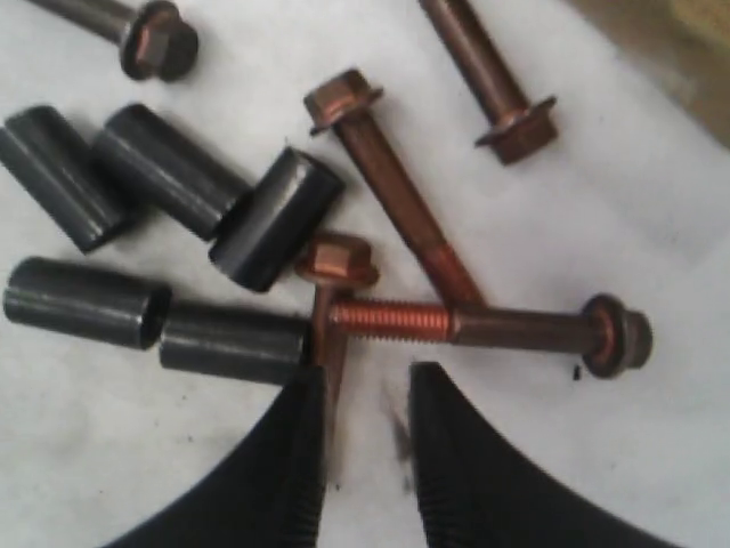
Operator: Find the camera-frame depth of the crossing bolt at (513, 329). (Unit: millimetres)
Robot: 127mm.
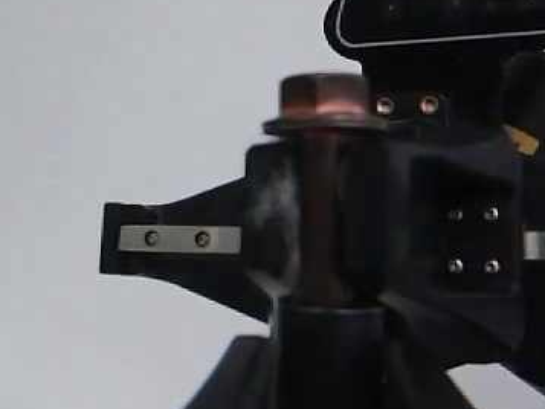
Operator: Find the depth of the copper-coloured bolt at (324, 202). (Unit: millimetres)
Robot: 117mm.
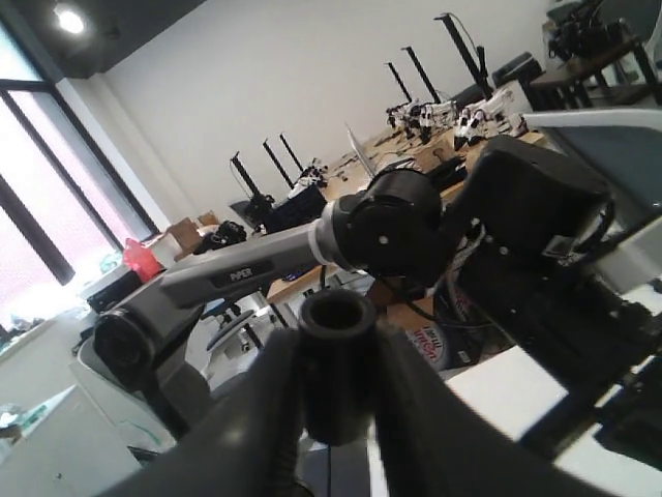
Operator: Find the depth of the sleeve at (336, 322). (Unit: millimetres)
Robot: 115mm.
